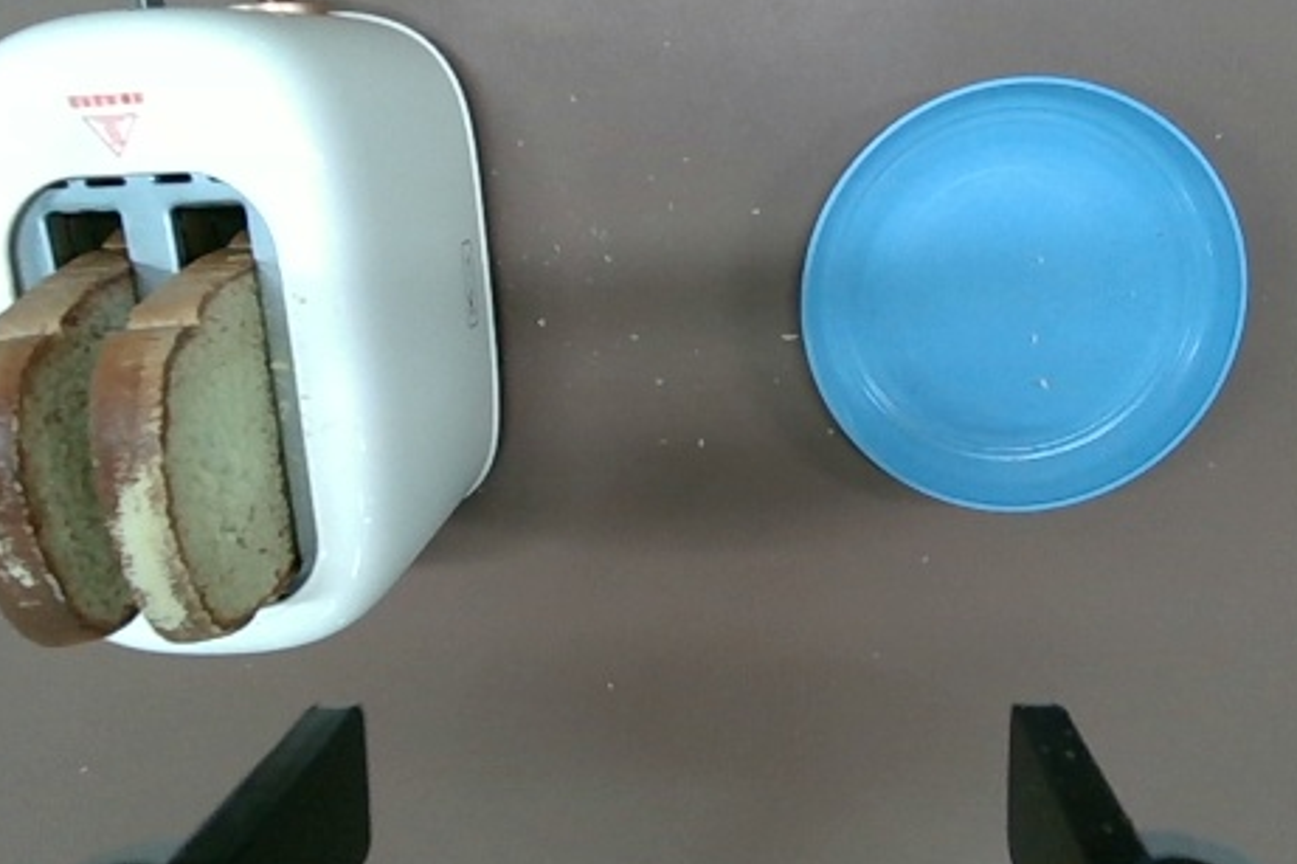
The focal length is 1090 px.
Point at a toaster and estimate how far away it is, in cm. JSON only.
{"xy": [279, 119], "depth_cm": 33.7}
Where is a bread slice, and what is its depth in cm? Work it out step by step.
Location: (15, 386)
Edge pixels: (36, 289), (38, 640)
Size in pixels = √((38 - 36)² + (640 - 289)²) = 351 px
Actual size ≈ 10.2 cm
Distance from the camera = focal length · actual size / size in pixels = 1090 · 10.2 / 351 = 31.7 cm
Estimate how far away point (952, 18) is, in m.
0.479
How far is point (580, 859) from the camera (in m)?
0.583
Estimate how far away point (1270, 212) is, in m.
0.496
